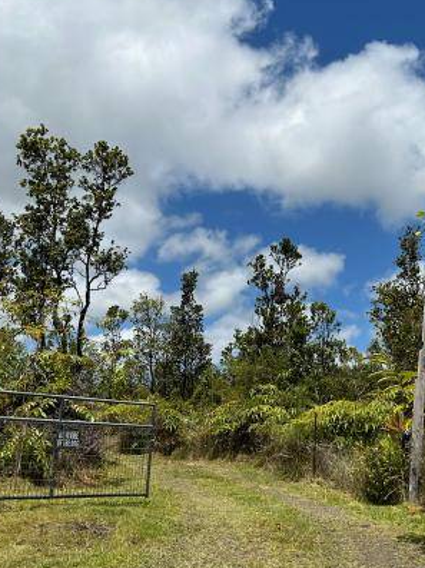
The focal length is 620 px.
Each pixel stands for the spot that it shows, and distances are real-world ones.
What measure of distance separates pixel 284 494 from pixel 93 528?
17.2 ft

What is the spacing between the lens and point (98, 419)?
13.3 meters

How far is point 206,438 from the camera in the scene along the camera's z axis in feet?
64.6

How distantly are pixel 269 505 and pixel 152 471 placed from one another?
227 inches

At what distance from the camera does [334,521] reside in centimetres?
890

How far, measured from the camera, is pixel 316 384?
65.4 feet

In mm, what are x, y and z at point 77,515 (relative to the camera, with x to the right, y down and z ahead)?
(-1828, 3167, 8443)

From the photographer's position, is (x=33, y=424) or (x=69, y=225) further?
(x=69, y=225)

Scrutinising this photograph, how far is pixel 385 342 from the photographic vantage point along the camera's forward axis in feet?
57.3

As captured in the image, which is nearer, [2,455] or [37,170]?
[2,455]

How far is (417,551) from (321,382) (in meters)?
13.1

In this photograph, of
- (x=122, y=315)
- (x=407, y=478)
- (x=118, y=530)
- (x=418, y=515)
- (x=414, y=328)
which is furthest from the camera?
(x=122, y=315)

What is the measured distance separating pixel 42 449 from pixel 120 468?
1954 millimetres

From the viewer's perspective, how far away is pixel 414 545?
7231 mm

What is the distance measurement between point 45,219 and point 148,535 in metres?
12.0

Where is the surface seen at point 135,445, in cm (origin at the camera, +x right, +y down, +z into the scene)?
(-141, 298, 1139)

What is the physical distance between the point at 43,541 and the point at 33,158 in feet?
40.5

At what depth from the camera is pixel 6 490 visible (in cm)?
912

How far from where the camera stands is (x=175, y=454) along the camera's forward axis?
20.3 m

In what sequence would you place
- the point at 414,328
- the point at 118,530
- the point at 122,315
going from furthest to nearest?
the point at 122,315 > the point at 414,328 > the point at 118,530

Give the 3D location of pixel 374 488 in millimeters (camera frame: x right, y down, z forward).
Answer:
(2911, 3693, 10846)

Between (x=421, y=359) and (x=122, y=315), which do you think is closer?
(x=421, y=359)

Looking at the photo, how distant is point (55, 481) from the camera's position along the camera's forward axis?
9785 millimetres
